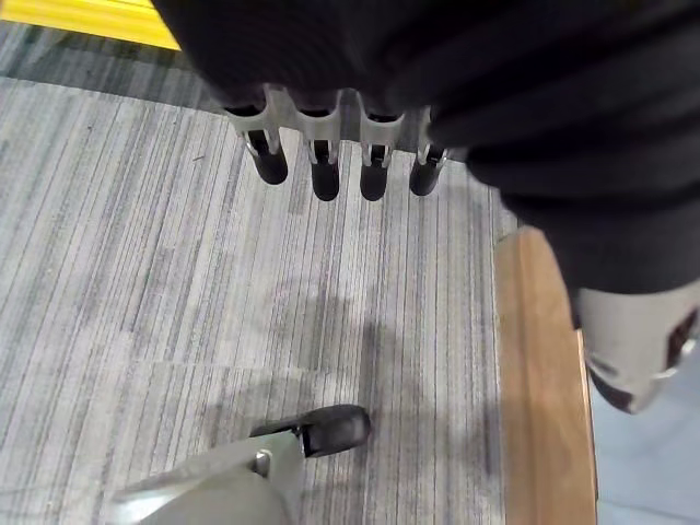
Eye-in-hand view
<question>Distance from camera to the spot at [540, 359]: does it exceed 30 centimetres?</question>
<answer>Yep.</answer>
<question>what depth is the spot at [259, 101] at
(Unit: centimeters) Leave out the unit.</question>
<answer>9.3</answer>
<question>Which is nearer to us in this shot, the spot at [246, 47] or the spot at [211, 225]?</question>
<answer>spot at [246, 47]</answer>
